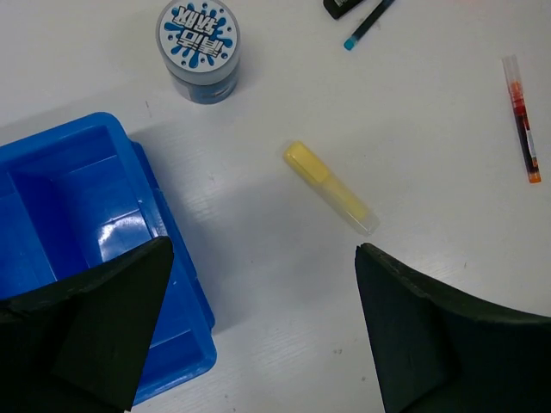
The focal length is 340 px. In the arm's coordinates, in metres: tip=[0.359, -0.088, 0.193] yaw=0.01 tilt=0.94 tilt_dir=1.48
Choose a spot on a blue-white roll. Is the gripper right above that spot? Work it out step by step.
Blue-white roll: pixel (198, 48)
Where the gripper would land: (243, 236)
Offset right in the picture: about -0.040 m
Offset up in the picture: about 0.142 m
Picture right, in the arm's axes = (cos(yaw), sin(yaw)) = (cos(0.01), sin(0.01)) = (1.000, 0.010)
Picture up, in the arm's axes = (-sin(yaw), cos(yaw)) = (-0.010, 1.000)
Move = offset right * picture right + offset up * picture up = -0.040 * (1.000, 0.010) + 0.142 * (-0.010, 1.000) = (-0.041, 0.142) m
Goal = tip + move = (0.359, -0.088) + (-0.041, 0.142) = (0.318, 0.054) m
Length of the move = sqrt((-0.041)^2 + 0.142^2) = 0.148 m
Lined up (within 0.02 m)? 0.148 >= 0.02, so no
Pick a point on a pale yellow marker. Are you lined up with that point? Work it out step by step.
Pale yellow marker: pixel (331, 188)
Where the gripper would land: (243, 236)
Offset right in the picture: about 0.082 m
Offset up in the picture: about 0.047 m
Picture right, in the arm's axes = (cos(yaw), sin(yaw)) = (cos(0.01), sin(0.01)) = (1.000, 0.010)
Picture up, in the arm's axes = (-sin(yaw), cos(yaw)) = (-0.010, 1.000)
Move = offset right * picture right + offset up * picture up = 0.082 * (1.000, 0.010) + 0.047 * (-0.010, 1.000) = (0.082, 0.048) m
Goal = tip + move = (0.359, -0.088) + (0.082, 0.048) = (0.441, -0.040) m
Length of the move = sqrt(0.082^2 + 0.048^2) = 0.095 m
Lined up (within 0.02 m)? 0.095 >= 0.02, so no
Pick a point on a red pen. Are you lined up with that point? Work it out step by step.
Red pen: pixel (522, 116)
Where the gripper would land: (243, 236)
Offset right in the picture: about 0.297 m
Offset up in the picture: about 0.131 m
Picture right, in the arm's axes = (cos(yaw), sin(yaw)) = (cos(0.01), sin(0.01)) = (1.000, 0.010)
Picture up, in the arm's axes = (-sin(yaw), cos(yaw)) = (-0.010, 1.000)
Move = offset right * picture right + offset up * picture up = 0.297 * (1.000, 0.010) + 0.131 * (-0.010, 1.000) = (0.296, 0.134) m
Goal = tip + move = (0.359, -0.088) + (0.296, 0.134) = (0.655, 0.046) m
Length of the move = sqrt(0.296^2 + 0.134^2) = 0.325 m
Lined up (within 0.02 m)? 0.325 >= 0.02, so no
